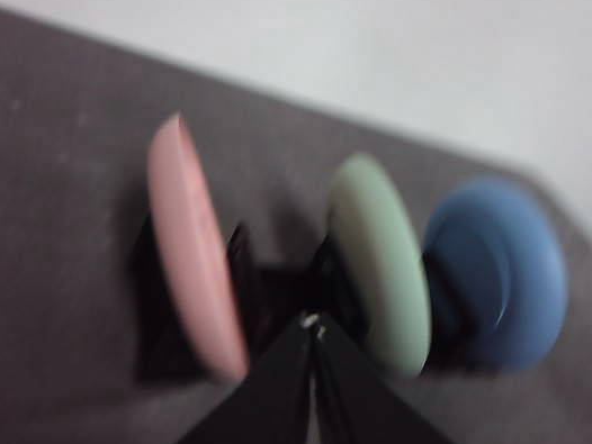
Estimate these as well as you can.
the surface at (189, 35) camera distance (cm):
72
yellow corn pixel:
Not in frame
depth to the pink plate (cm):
29
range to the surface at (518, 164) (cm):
106
